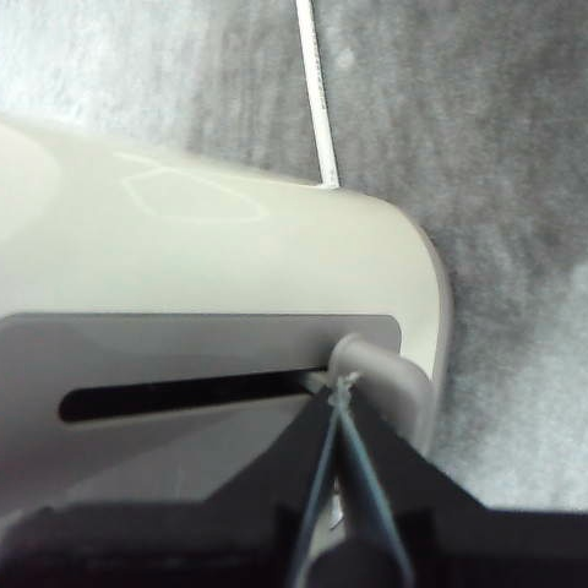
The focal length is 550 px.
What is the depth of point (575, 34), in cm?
17.2
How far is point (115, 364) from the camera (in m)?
0.103
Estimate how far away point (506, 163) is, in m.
0.188
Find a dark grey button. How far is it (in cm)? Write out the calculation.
Location: (375, 369)
Endpoints: (335, 344), (433, 420)
Size in the image = sqrt((433 - 335)**2 + (420 - 344)**2) = 124 px
Actual size ~ 3.1 cm
Depth = focal length * actual size / size in the image = 550 * 3.1 / 124 = 13.8 cm
